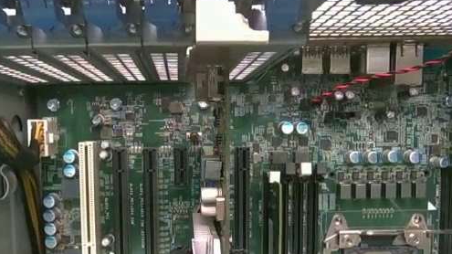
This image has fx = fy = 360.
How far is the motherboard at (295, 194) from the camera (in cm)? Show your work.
True span ≈ 27.4 cm
Edges: (44, 199), (443, 192)
Span in pixels = √((443 − 44)² + (199 − 192)²) = 399 px
Distance from the camera = focal length × true span ÷ span in pixels = 360 × 27.4 ÷ 399 = 24.7 cm
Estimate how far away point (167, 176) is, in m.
0.245
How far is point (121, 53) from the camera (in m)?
0.148
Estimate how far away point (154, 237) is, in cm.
24.6
